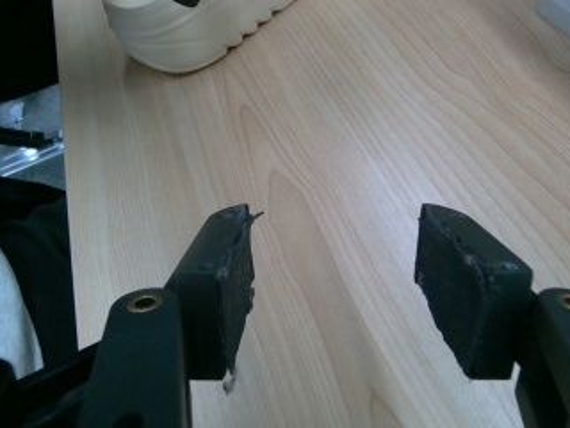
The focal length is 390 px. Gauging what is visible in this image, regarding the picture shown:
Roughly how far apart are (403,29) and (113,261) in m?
0.238

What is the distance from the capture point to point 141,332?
63 mm

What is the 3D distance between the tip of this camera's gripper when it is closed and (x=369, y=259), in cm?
8.5

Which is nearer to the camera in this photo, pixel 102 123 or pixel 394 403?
pixel 394 403

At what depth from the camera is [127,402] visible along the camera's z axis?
0.167 feet

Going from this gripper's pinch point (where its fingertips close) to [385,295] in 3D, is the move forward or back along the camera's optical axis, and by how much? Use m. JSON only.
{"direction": "forward", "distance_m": 0.068}

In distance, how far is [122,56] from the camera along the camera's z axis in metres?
0.314

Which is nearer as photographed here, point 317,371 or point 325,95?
point 317,371

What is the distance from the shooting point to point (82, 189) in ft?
0.836

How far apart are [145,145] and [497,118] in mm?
218

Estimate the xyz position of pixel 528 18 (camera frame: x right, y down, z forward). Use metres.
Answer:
(0.157, -0.126, 0.241)

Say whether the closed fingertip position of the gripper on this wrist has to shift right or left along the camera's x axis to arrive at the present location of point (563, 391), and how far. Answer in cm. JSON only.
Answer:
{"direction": "right", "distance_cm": 2.7}

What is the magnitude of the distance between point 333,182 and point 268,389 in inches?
4.34

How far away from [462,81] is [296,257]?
0.484ft

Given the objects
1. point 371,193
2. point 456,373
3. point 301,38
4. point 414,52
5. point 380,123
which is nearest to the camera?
point 456,373

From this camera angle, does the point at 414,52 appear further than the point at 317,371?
Yes

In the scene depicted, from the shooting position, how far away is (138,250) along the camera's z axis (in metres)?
0.223

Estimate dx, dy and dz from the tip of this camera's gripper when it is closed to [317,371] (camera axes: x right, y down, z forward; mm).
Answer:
(0, 64, 60)

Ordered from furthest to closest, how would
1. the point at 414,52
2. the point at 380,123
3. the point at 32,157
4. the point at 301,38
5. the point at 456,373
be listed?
the point at 32,157
the point at 301,38
the point at 414,52
the point at 380,123
the point at 456,373

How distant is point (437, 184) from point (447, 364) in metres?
0.090

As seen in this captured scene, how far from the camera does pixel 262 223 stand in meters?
0.213

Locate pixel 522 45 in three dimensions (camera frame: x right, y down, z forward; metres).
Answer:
(0.148, -0.105, 0.231)

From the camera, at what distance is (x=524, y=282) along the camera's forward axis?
69 mm

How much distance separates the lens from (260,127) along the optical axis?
0.246m

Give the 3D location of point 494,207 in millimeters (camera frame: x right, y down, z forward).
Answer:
(105, -3, 188)

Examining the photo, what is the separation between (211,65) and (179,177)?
0.097m

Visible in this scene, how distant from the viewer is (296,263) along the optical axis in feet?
0.649
